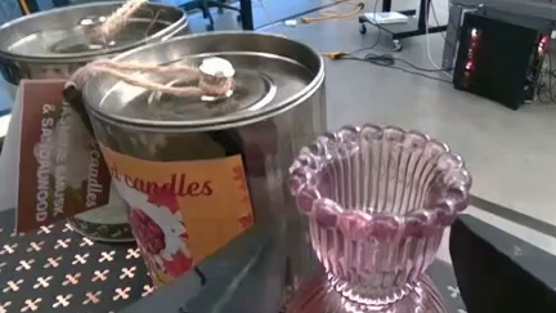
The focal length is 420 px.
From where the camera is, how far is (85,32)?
0.185 m

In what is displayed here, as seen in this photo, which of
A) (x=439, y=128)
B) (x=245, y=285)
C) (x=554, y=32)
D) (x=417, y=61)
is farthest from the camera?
(x=417, y=61)

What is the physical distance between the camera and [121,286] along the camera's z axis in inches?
7.16

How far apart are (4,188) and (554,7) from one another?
8.730 ft

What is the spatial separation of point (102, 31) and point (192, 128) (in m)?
0.100

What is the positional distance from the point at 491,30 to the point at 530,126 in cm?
60.2

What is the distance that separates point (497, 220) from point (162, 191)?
5.390 ft

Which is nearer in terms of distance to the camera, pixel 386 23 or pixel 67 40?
pixel 67 40

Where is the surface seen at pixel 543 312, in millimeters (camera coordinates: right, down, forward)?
(43, 25, 62)

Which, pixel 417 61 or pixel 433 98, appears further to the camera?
pixel 417 61

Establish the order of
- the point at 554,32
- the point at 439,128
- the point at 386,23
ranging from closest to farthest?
the point at 439,128, the point at 554,32, the point at 386,23

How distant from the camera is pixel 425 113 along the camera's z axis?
7.336 feet

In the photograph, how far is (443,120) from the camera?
215.8 centimetres

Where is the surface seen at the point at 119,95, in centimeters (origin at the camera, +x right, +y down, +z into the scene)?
(-4.6, -1.8, 12.9)

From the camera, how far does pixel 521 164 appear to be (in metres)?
1.792

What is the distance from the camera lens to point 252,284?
0.076 meters

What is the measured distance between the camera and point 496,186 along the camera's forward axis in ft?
5.463

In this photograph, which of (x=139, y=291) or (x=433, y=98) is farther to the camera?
(x=433, y=98)

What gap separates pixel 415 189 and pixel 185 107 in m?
0.067

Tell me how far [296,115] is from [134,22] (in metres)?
0.118

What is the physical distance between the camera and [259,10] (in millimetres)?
3877

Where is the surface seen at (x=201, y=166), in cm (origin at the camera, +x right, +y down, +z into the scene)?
(-2.0, 0.3, 11.4)

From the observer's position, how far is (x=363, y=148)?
107mm
